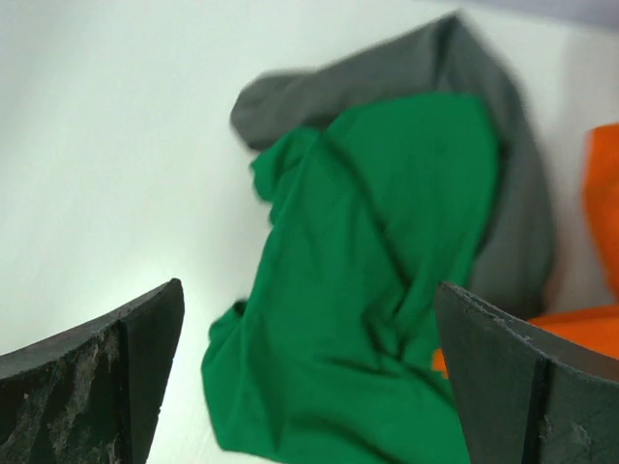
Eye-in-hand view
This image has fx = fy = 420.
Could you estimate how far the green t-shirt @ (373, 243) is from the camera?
30.2 cm

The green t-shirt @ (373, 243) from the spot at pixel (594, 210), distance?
15.1 cm

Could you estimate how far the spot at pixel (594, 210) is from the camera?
27.7 cm

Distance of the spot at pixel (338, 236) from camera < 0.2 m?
no

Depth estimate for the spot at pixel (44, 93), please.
47.2 cm

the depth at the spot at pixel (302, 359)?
34.1 cm

